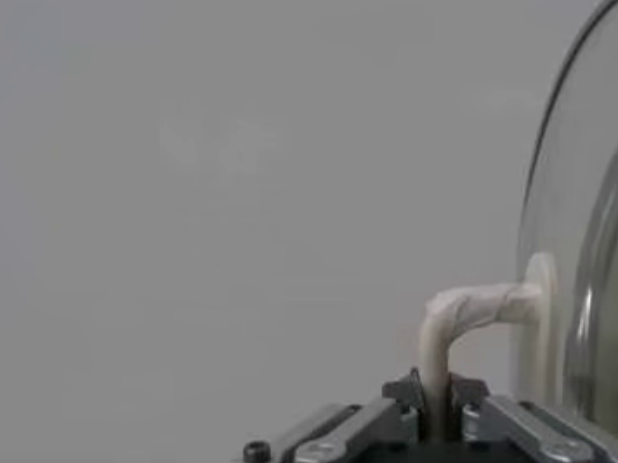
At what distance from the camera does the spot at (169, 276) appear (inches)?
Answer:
21.5 inches
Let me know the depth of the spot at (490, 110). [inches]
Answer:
19.8 inches
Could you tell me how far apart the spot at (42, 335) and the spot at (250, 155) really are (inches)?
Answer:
9.9 inches
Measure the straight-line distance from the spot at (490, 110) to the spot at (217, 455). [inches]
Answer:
15.9 inches
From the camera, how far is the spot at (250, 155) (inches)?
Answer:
21.2 inches
